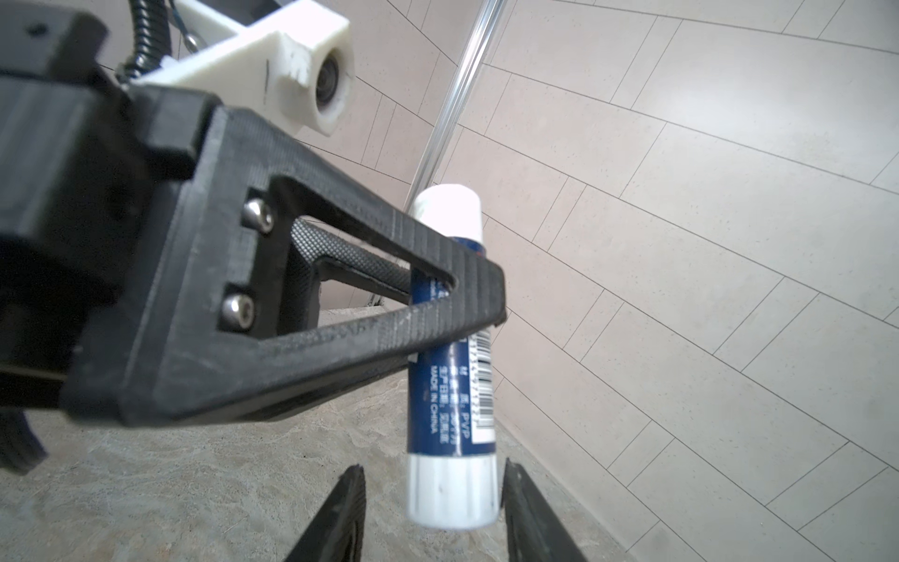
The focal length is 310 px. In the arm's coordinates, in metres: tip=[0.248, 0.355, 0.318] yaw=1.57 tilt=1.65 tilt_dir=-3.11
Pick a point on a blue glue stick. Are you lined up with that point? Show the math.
Blue glue stick: at (452, 404)
Where the gripper would land if lowered straight down: (429, 484)
Gap right in the image ≈ -0.006 m (measured parallel to the ground, though from here the point appears right of the landing spot)
Gap up in the image ≈ -0.001 m
Image right, in the arm's axes = (cos(yaw), sin(yaw)) = (cos(1.57), sin(1.57)) = (0.001, 1.000)
Image up, in the arm's axes = (-sin(yaw), cos(yaw)) = (-1.000, 0.001)
Move = gap right * image right + gap up * image up = -0.006 * (0.001, 1.000) + (-0.001) * (-1.000, 0.001) = (0.001, -0.006) m
Goal = tip + move = (0.248, 0.355) + (0.001, -0.006) = (0.249, 0.349) m
Length of the move = sqrt(0.001^2 + (-0.006)^2) = 0.006 m
Lined up (within 0.02 m)? 0.006 < 0.02, so yes
